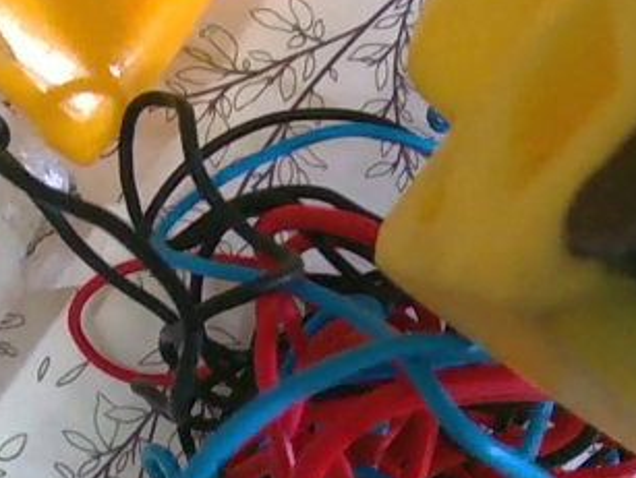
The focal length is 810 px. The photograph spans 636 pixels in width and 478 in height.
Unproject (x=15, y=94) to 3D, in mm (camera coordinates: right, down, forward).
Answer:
(-34, -16, 92)

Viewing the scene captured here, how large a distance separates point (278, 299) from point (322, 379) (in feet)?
0.052

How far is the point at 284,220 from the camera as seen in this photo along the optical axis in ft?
0.322

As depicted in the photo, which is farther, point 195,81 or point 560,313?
point 195,81

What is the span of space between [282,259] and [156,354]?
0.047m

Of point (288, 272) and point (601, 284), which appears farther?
point (288, 272)

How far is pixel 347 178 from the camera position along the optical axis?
13.9cm

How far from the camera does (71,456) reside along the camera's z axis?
0.121m

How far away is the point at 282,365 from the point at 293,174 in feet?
0.168

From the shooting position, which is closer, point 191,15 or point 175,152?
point 191,15

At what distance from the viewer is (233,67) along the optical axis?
0.464ft

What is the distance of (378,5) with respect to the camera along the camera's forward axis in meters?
0.148

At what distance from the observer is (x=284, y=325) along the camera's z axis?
0.093 m

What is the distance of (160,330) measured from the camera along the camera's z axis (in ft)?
0.422

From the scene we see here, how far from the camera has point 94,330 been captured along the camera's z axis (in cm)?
12.7

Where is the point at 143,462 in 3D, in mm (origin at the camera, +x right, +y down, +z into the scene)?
(-27, 34, 122)

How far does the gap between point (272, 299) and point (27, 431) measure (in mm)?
55

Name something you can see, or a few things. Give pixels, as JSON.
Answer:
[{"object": "cables", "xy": [347, 406]}]
